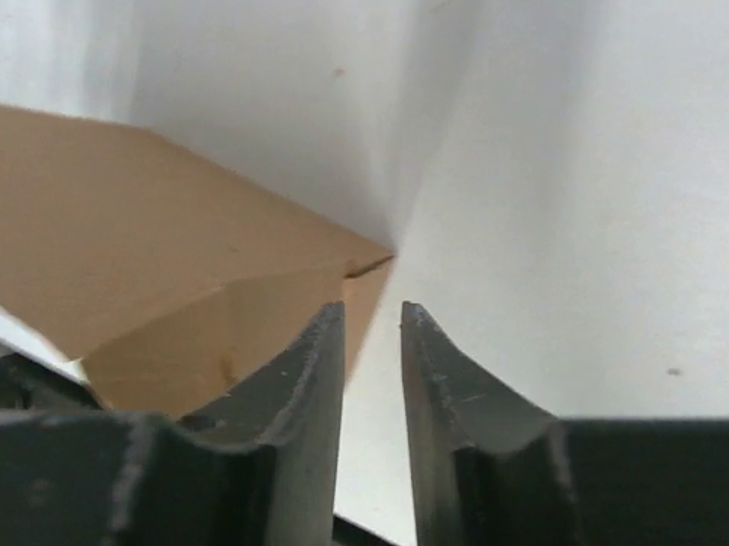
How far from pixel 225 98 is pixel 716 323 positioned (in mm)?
275

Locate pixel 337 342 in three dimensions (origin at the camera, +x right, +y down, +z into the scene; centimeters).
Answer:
(-0.6, 1.4, 12.5)

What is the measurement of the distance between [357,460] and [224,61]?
243mm

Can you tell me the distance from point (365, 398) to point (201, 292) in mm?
180

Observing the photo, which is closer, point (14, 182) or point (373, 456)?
point (14, 182)

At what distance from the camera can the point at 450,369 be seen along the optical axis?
3.89 inches

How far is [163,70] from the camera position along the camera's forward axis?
344mm

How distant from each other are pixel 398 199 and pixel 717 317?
0.510 ft

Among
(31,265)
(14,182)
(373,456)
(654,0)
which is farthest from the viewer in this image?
(373,456)

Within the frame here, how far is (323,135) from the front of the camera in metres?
0.309

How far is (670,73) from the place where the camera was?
233 millimetres

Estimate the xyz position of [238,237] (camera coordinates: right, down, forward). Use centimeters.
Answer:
(-5.0, -1.5, 22.8)

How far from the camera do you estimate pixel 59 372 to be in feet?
1.492

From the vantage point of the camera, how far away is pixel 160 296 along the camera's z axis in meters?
0.164

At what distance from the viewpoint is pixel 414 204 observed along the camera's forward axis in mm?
295

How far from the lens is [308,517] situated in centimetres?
6.6

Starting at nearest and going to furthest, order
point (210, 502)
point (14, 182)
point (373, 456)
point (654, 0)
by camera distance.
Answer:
point (210, 502) < point (14, 182) < point (654, 0) < point (373, 456)

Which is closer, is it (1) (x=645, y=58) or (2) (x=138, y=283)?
(2) (x=138, y=283)

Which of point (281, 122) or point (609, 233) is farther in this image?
point (281, 122)

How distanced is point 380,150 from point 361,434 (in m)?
0.162

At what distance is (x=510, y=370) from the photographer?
0.957ft

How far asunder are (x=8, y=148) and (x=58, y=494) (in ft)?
0.768

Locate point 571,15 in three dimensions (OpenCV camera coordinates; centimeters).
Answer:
(8.9, -11.2, 24.4)
